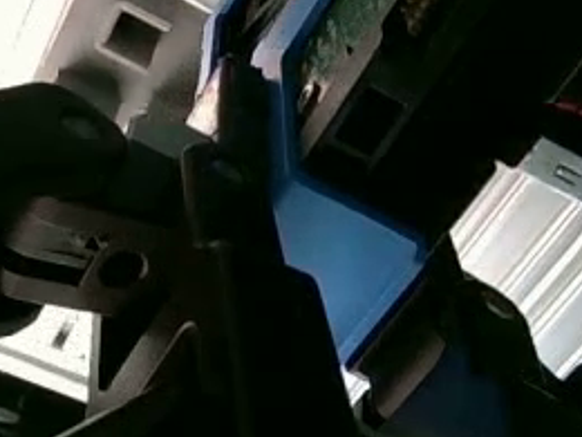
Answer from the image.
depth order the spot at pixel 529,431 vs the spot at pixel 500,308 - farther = The spot at pixel 500,308.
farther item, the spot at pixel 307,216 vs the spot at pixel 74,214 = The spot at pixel 307,216.
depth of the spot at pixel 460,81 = 123 mm.
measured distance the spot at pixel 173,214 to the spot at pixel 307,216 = 26 mm.
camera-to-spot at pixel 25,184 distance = 95 mm.
